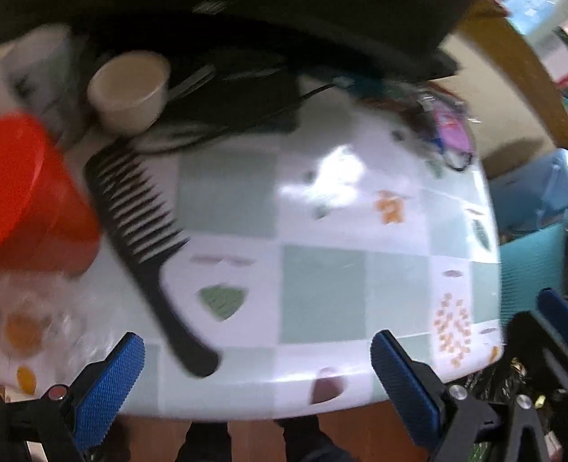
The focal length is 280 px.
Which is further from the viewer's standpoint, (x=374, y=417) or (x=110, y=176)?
(x=374, y=417)

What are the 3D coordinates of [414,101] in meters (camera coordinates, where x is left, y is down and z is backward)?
(-0.192, -0.190, -0.341)

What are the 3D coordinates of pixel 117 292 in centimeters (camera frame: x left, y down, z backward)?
(14.3, 5.1, -20.5)

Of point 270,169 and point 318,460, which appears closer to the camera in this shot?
point 270,169

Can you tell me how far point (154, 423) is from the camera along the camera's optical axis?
0.725 meters

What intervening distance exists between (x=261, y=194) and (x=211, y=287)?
103 millimetres

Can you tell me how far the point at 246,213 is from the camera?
10.33 inches

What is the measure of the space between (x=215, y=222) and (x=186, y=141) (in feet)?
0.298

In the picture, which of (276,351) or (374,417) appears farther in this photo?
(374,417)

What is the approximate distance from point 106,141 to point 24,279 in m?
0.161

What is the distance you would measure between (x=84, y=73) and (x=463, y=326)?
560 millimetres

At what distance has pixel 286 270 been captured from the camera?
10.22 inches

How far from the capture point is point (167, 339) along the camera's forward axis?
208mm

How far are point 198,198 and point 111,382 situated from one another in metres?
0.200

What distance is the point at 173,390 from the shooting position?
7.69 inches

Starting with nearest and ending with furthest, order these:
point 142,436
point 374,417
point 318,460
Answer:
1. point 318,460
2. point 142,436
3. point 374,417

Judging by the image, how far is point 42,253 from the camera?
11.8 cm

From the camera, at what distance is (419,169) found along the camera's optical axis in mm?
362

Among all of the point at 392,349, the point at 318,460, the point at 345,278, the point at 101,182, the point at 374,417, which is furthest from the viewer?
the point at 374,417

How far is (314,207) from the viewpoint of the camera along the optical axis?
0.945 ft

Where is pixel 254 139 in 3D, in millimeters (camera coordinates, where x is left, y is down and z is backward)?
(31, -99, -288)

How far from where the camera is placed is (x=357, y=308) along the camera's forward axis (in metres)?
0.273

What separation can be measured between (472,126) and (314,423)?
88.6cm
